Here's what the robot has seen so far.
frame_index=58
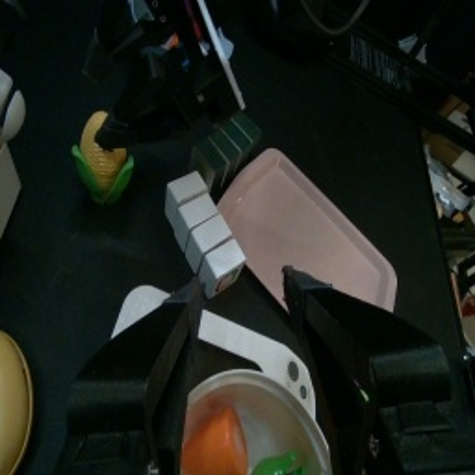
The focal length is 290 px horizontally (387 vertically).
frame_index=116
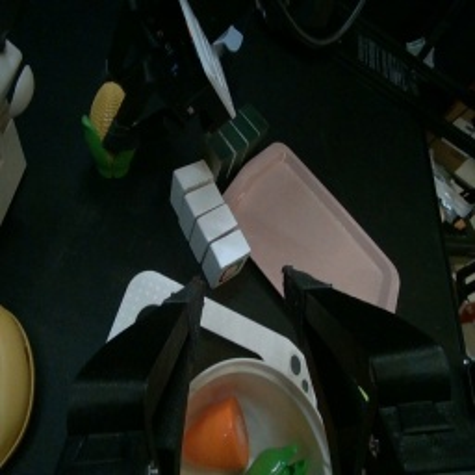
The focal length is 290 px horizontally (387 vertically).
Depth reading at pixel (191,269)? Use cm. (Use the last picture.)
27.4
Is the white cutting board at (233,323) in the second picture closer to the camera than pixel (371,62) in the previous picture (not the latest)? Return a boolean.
True
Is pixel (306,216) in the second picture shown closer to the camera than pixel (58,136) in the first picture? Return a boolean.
False
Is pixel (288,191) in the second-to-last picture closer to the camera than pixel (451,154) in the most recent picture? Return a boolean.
True
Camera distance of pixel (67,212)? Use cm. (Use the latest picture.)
25.6
